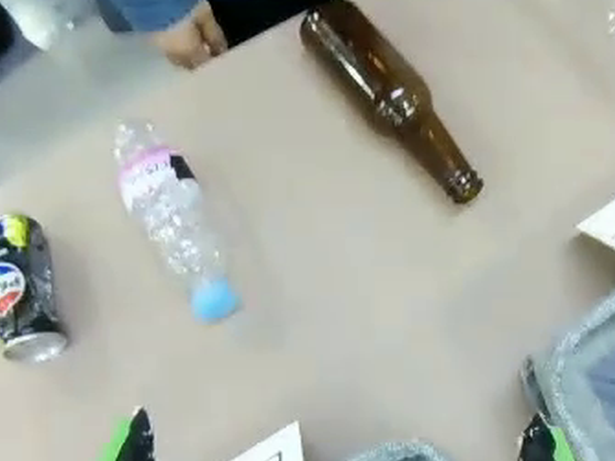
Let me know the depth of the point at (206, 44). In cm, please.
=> 68.7 cm
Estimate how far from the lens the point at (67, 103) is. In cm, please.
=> 169.8 cm
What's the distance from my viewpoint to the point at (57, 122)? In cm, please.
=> 168.3 cm
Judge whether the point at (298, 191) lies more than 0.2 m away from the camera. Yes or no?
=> Yes
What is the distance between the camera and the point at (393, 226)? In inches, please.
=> 19.1 in
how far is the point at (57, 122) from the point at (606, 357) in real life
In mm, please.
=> 1581 mm
